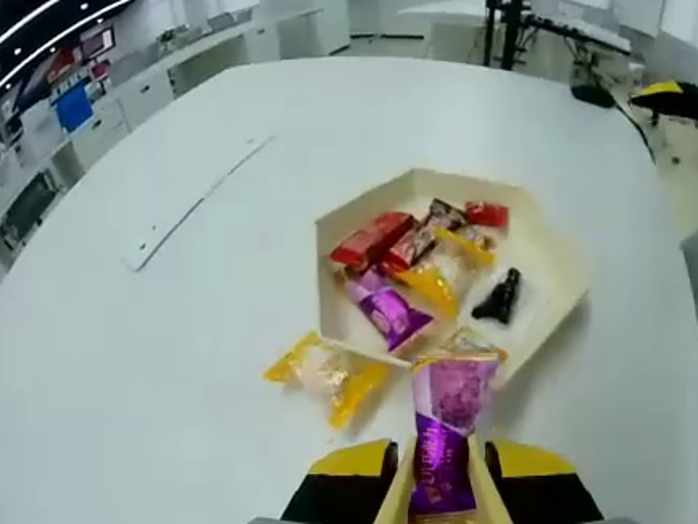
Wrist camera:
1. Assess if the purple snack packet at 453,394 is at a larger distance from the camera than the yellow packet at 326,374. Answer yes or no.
No
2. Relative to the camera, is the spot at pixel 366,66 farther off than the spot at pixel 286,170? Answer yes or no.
Yes
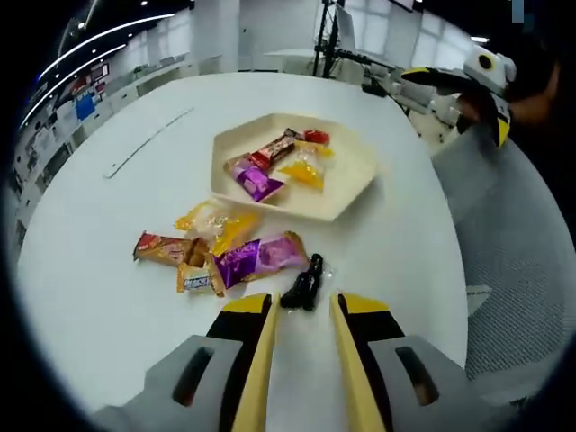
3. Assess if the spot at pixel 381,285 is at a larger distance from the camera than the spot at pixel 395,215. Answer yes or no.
No
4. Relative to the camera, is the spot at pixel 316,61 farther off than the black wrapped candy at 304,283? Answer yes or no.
Yes
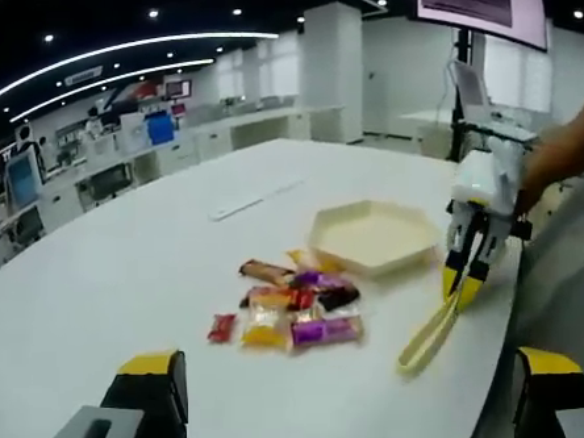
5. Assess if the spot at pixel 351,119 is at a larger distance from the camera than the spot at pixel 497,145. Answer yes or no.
Yes
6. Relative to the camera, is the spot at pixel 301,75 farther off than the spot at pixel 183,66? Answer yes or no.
No
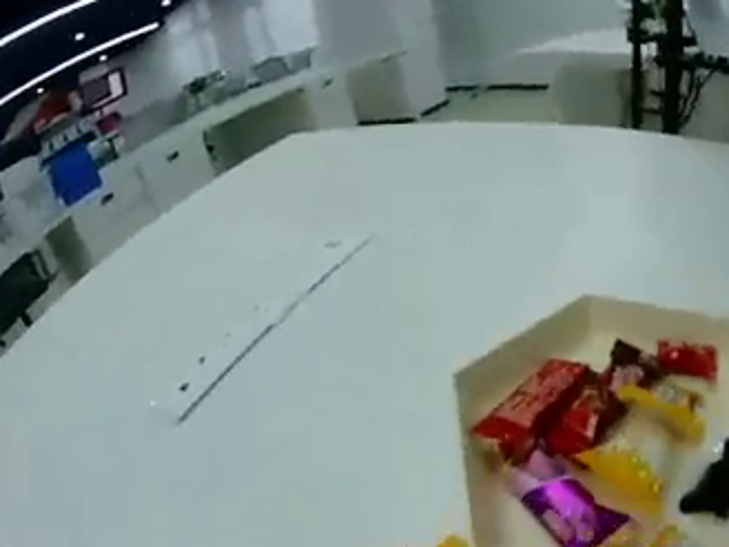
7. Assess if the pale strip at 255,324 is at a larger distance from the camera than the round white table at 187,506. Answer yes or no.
Yes
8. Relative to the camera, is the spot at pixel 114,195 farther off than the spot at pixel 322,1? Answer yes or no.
No
